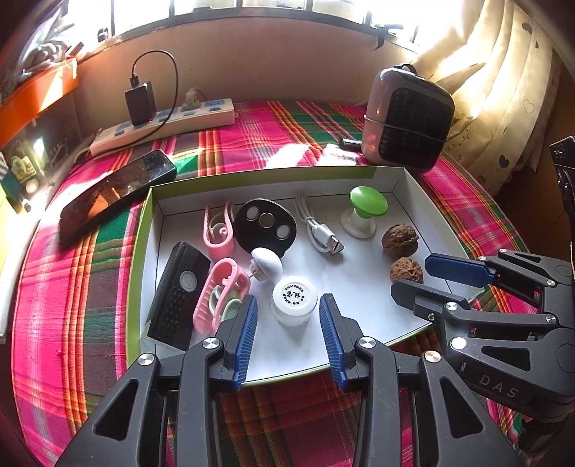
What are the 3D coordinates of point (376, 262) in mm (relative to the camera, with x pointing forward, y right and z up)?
(167, 71, -15)

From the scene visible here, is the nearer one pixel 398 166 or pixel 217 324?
pixel 217 324

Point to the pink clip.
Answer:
[220, 295]

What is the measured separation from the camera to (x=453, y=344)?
6.6 centimetres

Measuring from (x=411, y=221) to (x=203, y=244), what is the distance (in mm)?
192

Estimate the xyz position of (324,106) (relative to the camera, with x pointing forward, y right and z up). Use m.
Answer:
(0.390, 0.076, 0.284)

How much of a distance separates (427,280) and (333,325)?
4.77 inches

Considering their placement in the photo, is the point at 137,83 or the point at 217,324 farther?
the point at 137,83

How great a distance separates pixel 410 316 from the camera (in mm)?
141

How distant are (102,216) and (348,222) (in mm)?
239

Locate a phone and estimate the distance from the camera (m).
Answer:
[114, 190], 0.180 m

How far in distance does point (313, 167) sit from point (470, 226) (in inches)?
8.82

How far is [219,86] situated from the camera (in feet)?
1.163

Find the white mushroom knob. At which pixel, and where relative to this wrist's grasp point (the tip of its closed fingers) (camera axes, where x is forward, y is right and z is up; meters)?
[266,264], offset (0.000, -0.012, 0.023)

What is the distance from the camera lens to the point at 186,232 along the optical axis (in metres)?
0.166

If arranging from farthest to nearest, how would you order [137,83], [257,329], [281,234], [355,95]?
[355,95] > [137,83] > [281,234] > [257,329]

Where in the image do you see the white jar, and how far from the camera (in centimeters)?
(294, 300), 12.4 centimeters

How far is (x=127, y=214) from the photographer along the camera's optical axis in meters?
0.175

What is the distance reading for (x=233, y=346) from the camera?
76 millimetres

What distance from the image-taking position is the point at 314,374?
0.379 ft

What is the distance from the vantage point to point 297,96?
0.408 meters
